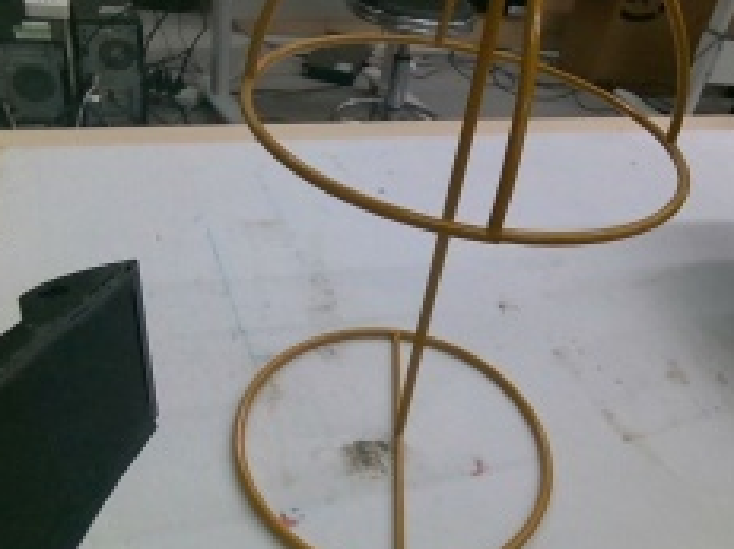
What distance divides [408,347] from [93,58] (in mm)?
1550

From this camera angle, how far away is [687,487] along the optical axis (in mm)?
345

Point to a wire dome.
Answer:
(452, 191)

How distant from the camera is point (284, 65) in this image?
2484 mm

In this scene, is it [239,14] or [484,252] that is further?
[239,14]

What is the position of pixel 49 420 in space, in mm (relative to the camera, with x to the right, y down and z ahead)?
(-31, 14, 70)

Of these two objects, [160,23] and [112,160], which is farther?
[160,23]

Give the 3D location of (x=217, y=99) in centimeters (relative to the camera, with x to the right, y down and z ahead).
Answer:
(-43.3, -51.3, 202.5)

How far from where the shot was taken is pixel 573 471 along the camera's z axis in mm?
344

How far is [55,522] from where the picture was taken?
0.071 m

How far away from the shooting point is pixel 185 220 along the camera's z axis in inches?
18.73

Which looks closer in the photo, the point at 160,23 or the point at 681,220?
the point at 681,220

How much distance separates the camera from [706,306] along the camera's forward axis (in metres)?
0.480

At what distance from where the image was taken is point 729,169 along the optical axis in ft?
2.266

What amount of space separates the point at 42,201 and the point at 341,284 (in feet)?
0.688

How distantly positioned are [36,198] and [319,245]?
19.1 cm

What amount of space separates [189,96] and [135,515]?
6.519ft

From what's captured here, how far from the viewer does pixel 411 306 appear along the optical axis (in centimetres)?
43.4
